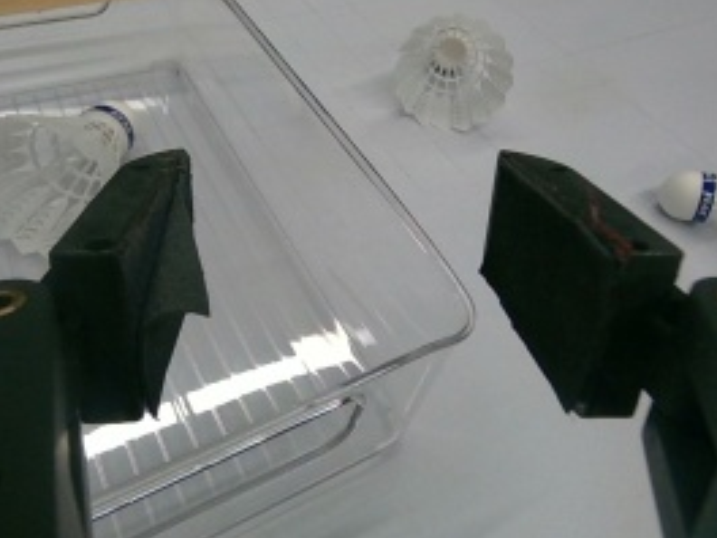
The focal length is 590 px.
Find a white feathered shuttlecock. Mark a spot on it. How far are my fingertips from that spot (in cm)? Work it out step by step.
Where the fingertips would meet: at (339, 208), depth ≈ 10.8 cm
White feathered shuttlecock: at (454, 66), depth ≈ 32.4 cm
Forward = object depth − fingertip depth = 32.4 − 10.8 = 21.6 cm
Right of the fingertips ≈ 7.3 cm
Down from the fingertips ≈ -8.8 cm
Total distance = √(forward² + right² + down²) = √(21.6² + 7.3² + (-8.8)²) = 24.4 cm
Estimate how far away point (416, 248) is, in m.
0.176
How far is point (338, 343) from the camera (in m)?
0.236
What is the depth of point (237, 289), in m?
0.246
